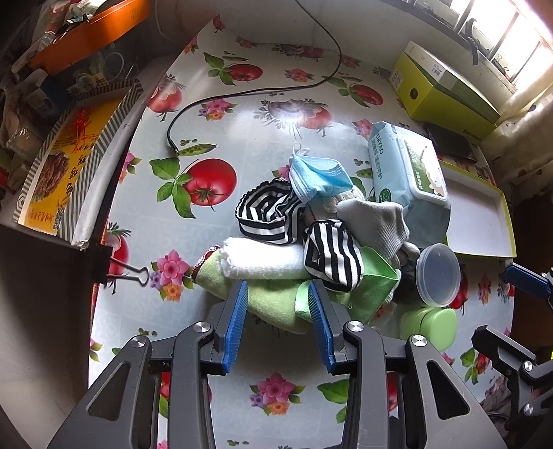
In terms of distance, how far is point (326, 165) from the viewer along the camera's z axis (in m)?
0.206

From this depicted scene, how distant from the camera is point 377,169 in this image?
0.261 metres

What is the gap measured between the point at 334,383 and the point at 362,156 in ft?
0.992

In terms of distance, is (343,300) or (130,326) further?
(130,326)

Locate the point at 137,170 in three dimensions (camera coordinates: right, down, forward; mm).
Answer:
(-192, -77, 251)

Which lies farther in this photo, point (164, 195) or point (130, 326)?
point (164, 195)

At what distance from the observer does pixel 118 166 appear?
0.923ft

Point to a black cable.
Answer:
(241,93)

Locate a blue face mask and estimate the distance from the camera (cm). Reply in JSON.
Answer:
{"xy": [319, 177], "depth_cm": 20.3}

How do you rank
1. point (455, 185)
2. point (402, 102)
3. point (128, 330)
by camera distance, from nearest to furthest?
point (128, 330) < point (455, 185) < point (402, 102)

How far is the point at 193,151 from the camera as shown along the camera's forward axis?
10.61 inches

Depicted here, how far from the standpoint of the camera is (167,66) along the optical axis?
35.9cm

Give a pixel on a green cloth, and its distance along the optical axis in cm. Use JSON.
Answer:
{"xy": [277, 304], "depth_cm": 17.1}

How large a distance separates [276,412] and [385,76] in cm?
67.7

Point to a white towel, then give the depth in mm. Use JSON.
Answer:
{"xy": [263, 258], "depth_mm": 177}

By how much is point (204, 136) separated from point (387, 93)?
0.396m

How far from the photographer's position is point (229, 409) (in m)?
0.172

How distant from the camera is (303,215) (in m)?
0.214

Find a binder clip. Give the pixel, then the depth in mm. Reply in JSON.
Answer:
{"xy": [102, 264], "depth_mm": 210}

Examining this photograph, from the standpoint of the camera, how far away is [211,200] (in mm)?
250

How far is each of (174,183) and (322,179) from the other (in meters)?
0.181

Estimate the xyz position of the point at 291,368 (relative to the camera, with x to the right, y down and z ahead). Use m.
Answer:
(0.016, 0.154, 0.195)

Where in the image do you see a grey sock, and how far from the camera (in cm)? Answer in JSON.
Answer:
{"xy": [376, 219], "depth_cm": 17.1}
